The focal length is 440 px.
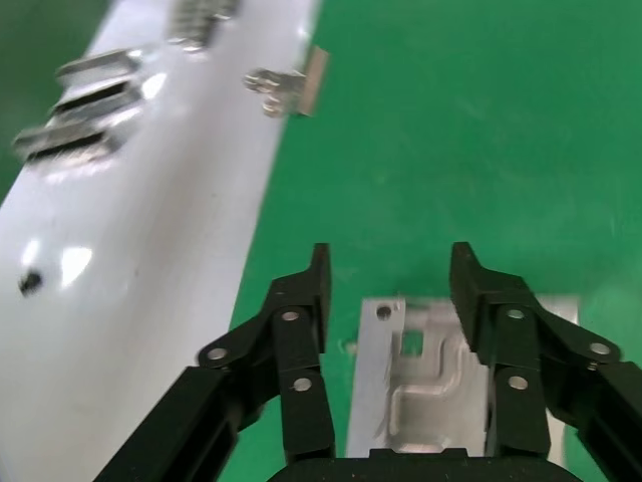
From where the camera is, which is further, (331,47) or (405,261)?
(331,47)

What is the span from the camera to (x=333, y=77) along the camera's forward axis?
32.8 centimetres

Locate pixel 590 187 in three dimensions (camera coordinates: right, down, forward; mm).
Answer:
(148, -30, 227)

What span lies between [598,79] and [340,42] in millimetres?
187

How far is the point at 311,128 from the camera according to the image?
31.2 centimetres

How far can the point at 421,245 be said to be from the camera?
0.805ft

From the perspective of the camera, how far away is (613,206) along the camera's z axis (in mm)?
217

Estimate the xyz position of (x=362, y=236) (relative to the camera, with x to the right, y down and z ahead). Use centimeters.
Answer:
(2.5, -0.3, 26.0)

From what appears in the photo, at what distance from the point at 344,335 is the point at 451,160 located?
4.93 inches

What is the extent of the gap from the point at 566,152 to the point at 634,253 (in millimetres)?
71

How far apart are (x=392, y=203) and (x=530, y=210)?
79mm

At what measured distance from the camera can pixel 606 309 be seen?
0.20 metres

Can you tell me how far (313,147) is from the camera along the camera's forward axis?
304 millimetres

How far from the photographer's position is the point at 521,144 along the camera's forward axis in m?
0.25

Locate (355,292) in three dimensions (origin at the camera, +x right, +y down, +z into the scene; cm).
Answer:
(2.0, 2.9, 24.6)

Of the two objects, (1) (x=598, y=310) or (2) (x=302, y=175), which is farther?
(2) (x=302, y=175)

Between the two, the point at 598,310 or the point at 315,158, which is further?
the point at 315,158

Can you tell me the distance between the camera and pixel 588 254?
21.2 centimetres

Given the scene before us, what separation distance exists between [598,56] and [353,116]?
0.16 m

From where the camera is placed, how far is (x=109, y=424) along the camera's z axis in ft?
0.88

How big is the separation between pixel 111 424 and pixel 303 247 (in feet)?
0.50
